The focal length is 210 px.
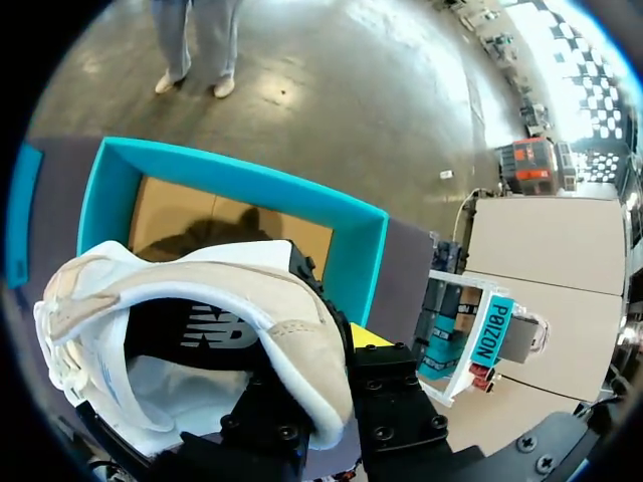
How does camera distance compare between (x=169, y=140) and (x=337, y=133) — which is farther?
(x=337, y=133)

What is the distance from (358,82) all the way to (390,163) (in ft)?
2.36

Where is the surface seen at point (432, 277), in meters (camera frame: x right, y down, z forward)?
(0.678, 0.215, 1.366)

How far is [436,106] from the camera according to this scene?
1769 mm

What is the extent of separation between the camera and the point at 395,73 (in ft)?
4.83

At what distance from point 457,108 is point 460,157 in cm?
80.3

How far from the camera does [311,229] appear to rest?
0.36 m

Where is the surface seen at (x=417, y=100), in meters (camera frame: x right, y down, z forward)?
(0.806, -1.443, 1.611)

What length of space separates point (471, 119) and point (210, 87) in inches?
125.12

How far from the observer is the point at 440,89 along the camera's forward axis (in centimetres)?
182.6

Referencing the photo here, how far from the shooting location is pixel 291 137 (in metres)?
1.08

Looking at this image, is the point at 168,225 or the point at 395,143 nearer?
the point at 168,225

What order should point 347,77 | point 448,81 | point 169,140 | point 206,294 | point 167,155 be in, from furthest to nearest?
point 448,81 > point 347,77 > point 169,140 > point 167,155 > point 206,294

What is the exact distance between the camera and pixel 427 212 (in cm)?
167.1

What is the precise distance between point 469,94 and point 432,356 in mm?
3722

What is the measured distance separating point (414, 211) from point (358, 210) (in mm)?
1481

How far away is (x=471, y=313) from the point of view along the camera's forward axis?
103.1 cm

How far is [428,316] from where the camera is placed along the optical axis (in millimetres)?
1307

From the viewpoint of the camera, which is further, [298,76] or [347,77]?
[347,77]

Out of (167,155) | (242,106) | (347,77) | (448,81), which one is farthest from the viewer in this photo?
(448,81)

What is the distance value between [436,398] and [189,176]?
1.52 meters

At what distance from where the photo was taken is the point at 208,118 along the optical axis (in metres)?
0.83

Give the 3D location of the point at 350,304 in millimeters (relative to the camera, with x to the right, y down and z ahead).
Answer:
(20, 82, 293)
